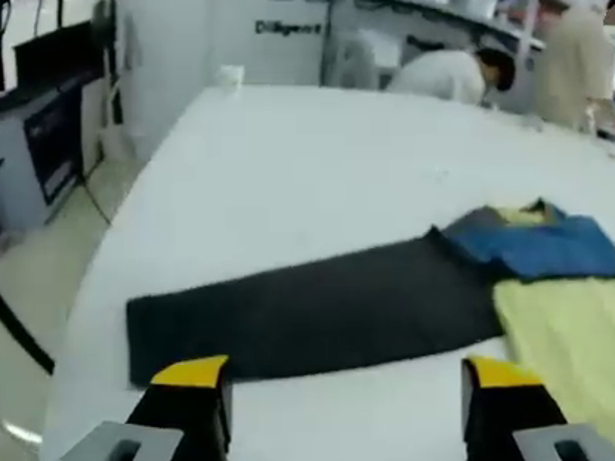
Estimate the true distance between the spot at pixel (552,132) and the spot at pixel (411,303). Answer in a sentence.
A straight line from the spot at pixel (552,132) to the spot at pixel (411,303) would be 52.2 cm long.
How far off is the spot at pixel (552,132) from whoever took this picture? Answer in a sentence.
The depth of the spot at pixel (552,132) is 44.9 cm.
Roughly how far is the spot at pixel (235,274) from the spot at pixel (538,336) in the actual scene? Answer in a sentence.
The real-world distance between the spot at pixel (235,274) and the spot at pixel (538,336) is approximately 22.8 cm.
I want to know how far the spot at pixel (337,339) is from the spot at pixel (189,305). Answer in a sentence.
The spot at pixel (337,339) and the spot at pixel (189,305) are 10.1 cm apart.
Of the spot at pixel (411,303) and the spot at pixel (572,247), which sits deeper in the scene? Answer in a sentence.
Measured from the camera, the farther of the spot at pixel (411,303) and the spot at pixel (572,247) is the spot at pixel (572,247).
what is distance of the spot at pixel (538,336) to the camera
Answer in a sentence.
The picture puts the spot at pixel (538,336) at a depth of 17.6 cm.
Can you tell how far the spot at pixel (235,274) is from the camera? Answer in a sentence.
In this image, the depth of the spot at pixel (235,274) is roughly 22.1 cm.
From this vantage point, how far off is the spot at pixel (337,339)? Answer in a sentence.
The z-distance from the camera to the spot at pixel (337,339) is 18.5 cm.
